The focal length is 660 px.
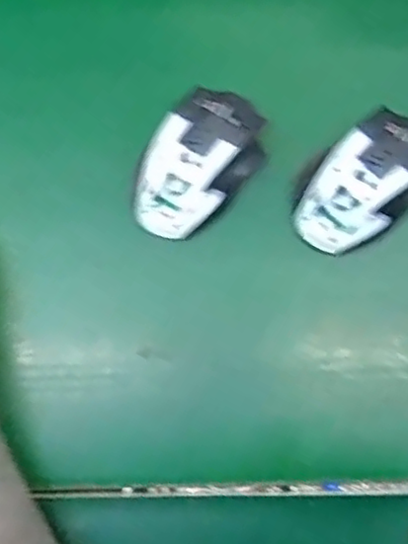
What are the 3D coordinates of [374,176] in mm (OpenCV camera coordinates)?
(117, -66, 444)

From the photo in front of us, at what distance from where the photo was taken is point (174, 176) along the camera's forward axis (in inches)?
18.13

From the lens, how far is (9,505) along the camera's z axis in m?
0.399

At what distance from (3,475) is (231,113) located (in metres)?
0.282

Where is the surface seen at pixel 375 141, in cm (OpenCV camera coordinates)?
(12.1, -9.2, 45.6)

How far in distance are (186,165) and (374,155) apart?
129 millimetres

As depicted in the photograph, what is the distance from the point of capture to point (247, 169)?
48.1 cm

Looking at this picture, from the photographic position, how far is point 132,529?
429 millimetres

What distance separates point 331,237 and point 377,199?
41mm

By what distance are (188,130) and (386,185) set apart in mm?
142

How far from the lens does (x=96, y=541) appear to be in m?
0.431

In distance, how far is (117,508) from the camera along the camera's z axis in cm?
43.5

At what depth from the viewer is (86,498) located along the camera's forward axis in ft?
1.443

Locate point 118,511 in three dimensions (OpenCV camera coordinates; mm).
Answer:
(-54, 151, 434)

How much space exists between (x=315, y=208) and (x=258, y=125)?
7.9 cm

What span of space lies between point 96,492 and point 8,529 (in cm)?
6.6

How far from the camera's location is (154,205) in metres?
0.472

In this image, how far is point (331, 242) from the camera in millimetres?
462
